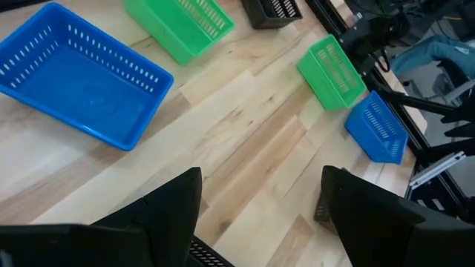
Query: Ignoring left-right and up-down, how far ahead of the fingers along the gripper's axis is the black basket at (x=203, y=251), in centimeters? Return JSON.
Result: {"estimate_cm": 12.8}
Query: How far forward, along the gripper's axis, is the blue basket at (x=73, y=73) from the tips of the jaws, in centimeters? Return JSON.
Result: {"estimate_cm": 22.4}
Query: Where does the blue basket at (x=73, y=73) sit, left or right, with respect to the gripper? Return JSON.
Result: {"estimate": "left"}
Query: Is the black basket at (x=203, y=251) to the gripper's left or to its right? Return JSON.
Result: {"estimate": "left"}
